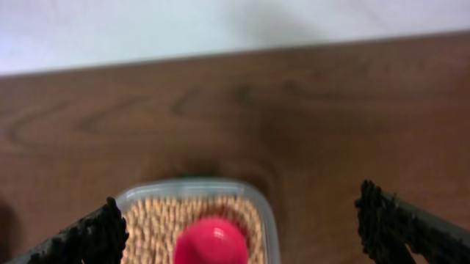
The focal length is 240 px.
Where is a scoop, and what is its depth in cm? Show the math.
Position in the image: (211, 244)
Endpoints: (177, 240), (244, 240)
Size in pixels = 244 - 177 = 67 px
Physical size ≈ 6.1 cm
Depth = focal length × physical size / size in pixels = 240 × 6.1 / 67 = 21.9 cm
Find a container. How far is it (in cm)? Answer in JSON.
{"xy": [181, 188], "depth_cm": 23.2}
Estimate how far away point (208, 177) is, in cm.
30.4
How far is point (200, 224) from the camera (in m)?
0.220
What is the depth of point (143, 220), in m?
0.230
